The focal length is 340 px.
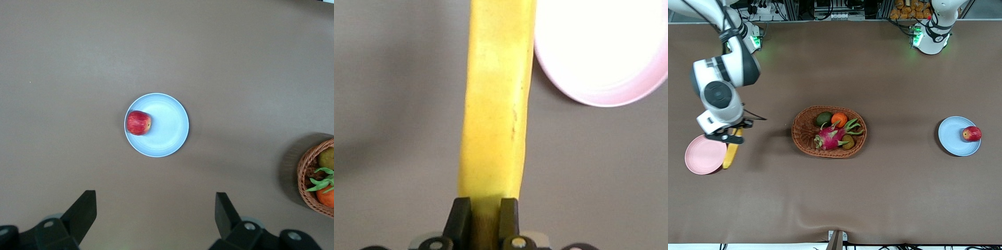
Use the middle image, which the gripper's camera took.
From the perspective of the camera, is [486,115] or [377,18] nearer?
[486,115]

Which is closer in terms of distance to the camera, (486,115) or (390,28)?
(486,115)

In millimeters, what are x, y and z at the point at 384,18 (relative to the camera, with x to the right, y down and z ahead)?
(-107, -98, 308)

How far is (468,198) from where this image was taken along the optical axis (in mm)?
159

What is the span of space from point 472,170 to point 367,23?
21.8cm

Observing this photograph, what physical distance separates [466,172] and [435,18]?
21.2cm

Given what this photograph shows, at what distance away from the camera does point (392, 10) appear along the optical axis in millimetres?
308

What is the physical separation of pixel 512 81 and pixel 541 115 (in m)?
0.25

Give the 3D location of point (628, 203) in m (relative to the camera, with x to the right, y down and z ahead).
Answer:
(0.168, 0.103, 0.459)

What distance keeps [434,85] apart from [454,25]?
2.45 inches

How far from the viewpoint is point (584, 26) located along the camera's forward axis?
0.36 metres

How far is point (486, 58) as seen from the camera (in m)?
0.14

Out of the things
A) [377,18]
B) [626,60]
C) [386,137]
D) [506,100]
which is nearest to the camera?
[506,100]

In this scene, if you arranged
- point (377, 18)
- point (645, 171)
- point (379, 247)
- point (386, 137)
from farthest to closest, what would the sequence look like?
1. point (645, 171)
2. point (386, 137)
3. point (377, 18)
4. point (379, 247)

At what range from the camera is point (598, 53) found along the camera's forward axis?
0.37 metres

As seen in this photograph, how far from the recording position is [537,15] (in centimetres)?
33.6

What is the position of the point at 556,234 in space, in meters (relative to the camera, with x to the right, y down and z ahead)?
(0.070, 0.135, 0.439)

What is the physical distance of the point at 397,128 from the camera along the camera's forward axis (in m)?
0.34

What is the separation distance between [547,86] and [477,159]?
0.789 ft

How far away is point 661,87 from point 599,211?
0.18m

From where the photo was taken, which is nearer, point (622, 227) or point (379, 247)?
point (379, 247)

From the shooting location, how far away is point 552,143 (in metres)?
0.40

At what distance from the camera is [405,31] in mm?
317
